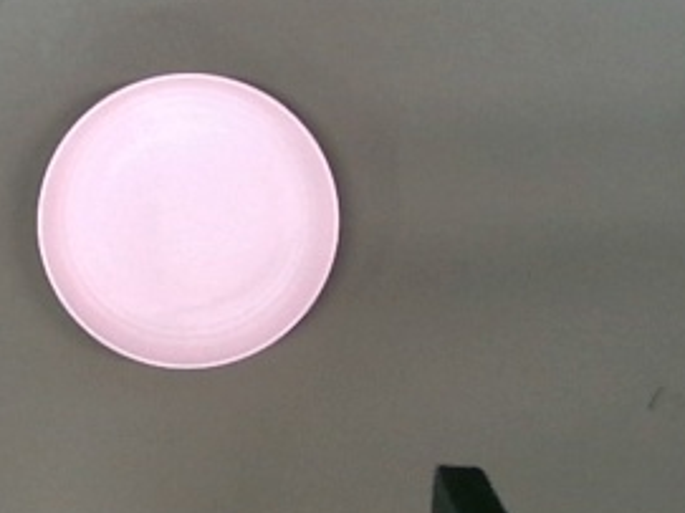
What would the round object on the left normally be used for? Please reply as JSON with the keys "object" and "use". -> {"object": "plate", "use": "serving or holding food"}
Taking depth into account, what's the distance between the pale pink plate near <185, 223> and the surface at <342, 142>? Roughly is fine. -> about 12 centimetres
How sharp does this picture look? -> Slightly soft and a bit grainy
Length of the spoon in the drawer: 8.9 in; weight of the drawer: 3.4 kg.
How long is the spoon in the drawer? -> 8.9 in
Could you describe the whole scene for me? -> A round, pale pink plate sits on a plain grey-brown surface, toward the upper left of the view. A dark, tapered shape, probably part of the gripper, pokes in at the bottom edge, and there is a small dark mark on the surface at the lower right. The rest of the surface is empty.
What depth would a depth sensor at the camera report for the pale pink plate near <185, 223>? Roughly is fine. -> about 66 centimetres
